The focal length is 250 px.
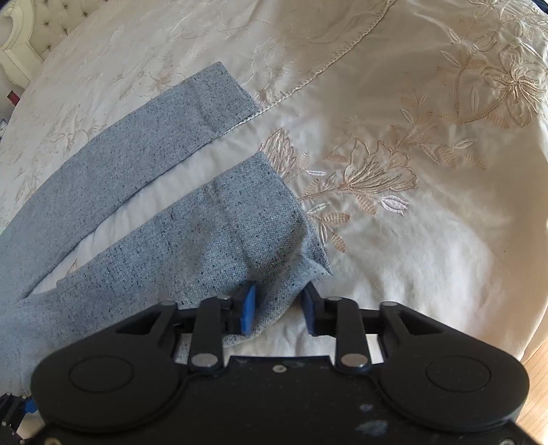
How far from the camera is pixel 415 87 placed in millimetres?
153

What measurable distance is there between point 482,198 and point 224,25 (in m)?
0.430

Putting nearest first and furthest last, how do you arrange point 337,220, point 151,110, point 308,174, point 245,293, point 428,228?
point 245,293, point 428,228, point 337,220, point 308,174, point 151,110

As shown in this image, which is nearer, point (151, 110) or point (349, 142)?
point (349, 142)

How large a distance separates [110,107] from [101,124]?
3.2 cm

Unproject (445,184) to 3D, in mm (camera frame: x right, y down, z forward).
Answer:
(110, -29, 145)

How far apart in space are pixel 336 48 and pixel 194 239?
0.761ft

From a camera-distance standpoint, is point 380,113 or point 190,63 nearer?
point 380,113

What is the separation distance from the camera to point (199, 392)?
0.150 ft

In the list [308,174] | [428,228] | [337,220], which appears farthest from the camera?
[308,174]

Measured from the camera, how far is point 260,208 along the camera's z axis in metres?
0.163

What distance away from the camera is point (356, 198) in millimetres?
169

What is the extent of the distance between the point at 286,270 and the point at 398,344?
8.0 cm

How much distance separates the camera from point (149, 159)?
238 mm

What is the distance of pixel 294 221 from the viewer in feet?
0.509

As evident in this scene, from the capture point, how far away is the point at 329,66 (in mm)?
215

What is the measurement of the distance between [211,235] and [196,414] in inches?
5.18

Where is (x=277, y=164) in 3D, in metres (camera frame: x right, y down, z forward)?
(-0.003, -0.051, 0.203)

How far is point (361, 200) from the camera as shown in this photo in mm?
168

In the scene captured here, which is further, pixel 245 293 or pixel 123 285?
pixel 123 285

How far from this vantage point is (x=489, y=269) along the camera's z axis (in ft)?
0.428

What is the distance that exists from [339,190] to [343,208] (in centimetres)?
1.5

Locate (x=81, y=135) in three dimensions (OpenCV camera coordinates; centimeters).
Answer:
(-32.5, -14.9, 29.7)
